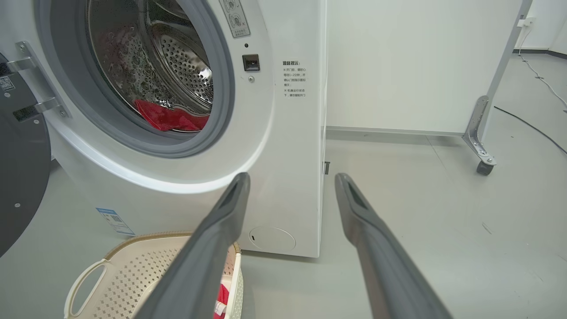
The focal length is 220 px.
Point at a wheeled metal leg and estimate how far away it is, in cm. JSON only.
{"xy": [487, 164], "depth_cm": 69.3}
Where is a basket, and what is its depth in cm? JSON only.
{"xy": [136, 262], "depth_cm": 46.7}
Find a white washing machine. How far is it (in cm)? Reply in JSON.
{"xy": [121, 52], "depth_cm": 55.4}
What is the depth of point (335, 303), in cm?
44.8
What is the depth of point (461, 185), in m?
0.69
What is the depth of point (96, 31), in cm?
39.4
